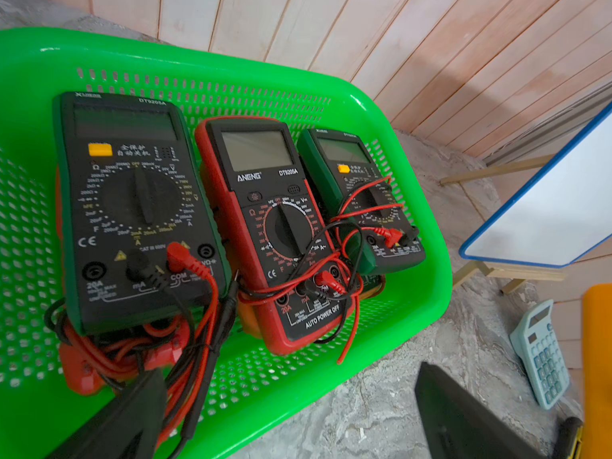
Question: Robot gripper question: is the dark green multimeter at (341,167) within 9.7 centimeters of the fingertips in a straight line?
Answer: No

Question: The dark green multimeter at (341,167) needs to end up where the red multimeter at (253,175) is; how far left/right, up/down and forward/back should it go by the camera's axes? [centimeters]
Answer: Left by 8.2 centimeters, then down by 1.8 centimeters, then back by 5.8 centimeters

